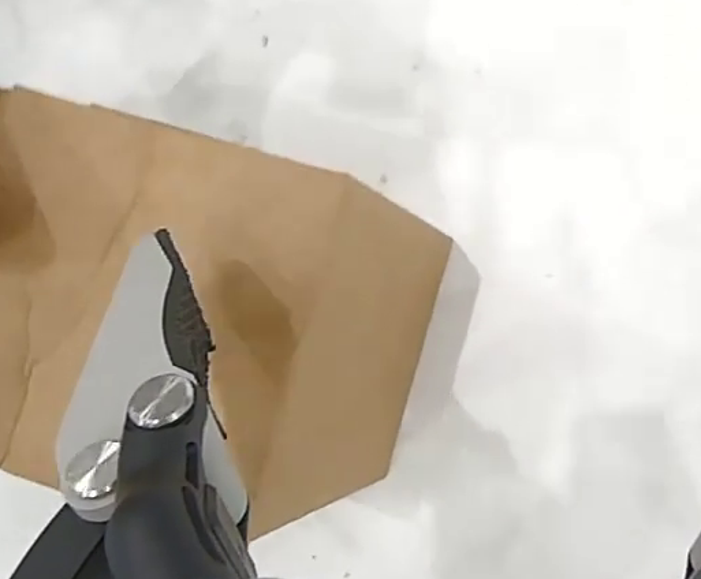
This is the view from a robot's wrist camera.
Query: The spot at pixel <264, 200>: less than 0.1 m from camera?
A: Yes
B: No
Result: B
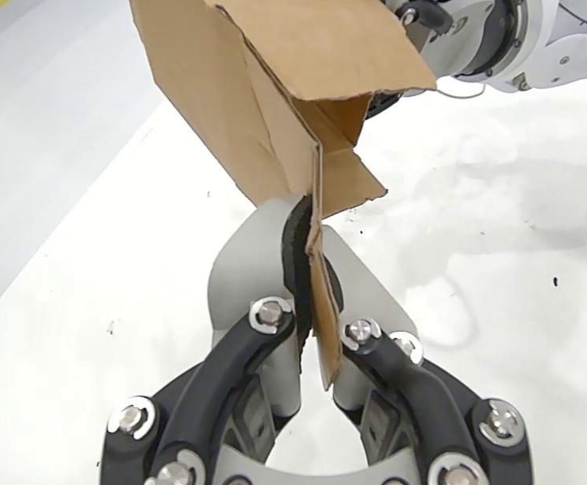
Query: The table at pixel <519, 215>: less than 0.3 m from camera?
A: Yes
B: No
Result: B
